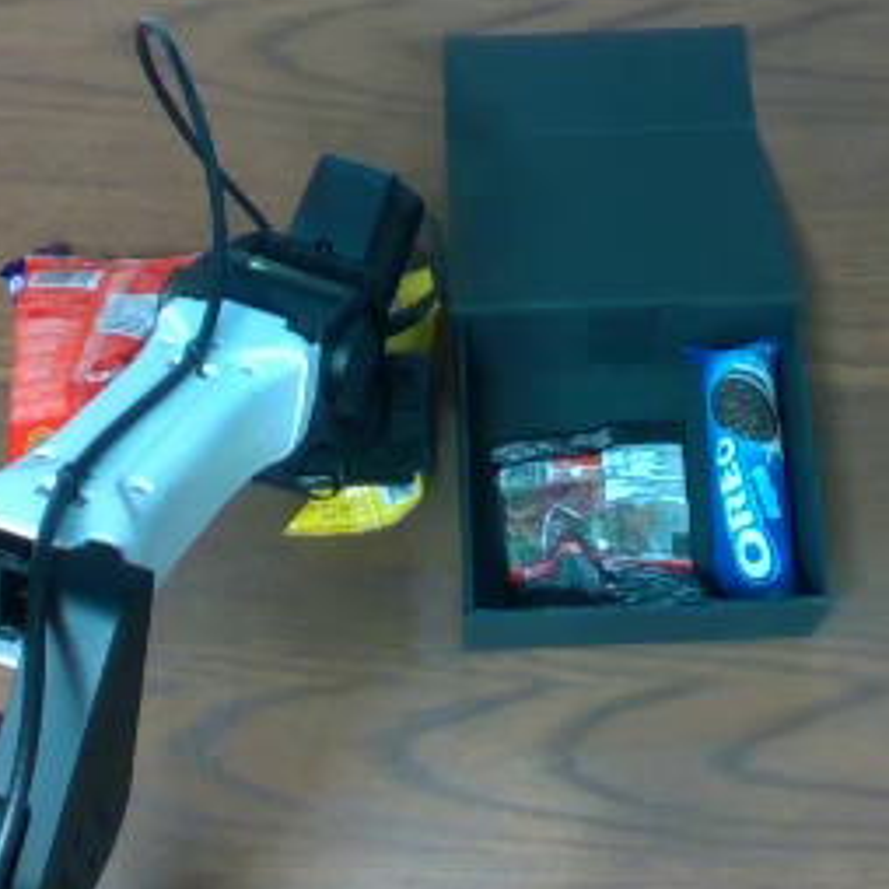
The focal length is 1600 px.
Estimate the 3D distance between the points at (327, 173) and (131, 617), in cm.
31.3
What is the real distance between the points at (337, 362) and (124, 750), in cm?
21.2
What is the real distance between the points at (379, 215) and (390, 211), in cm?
1.6
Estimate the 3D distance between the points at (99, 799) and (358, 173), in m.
0.335
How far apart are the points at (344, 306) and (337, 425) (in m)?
0.109
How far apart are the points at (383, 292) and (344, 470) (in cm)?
11.9
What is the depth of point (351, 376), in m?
0.678
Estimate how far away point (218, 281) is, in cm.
65.2
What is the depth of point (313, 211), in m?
0.723
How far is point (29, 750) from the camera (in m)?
0.470
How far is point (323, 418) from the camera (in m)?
0.678
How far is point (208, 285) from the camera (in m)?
0.647
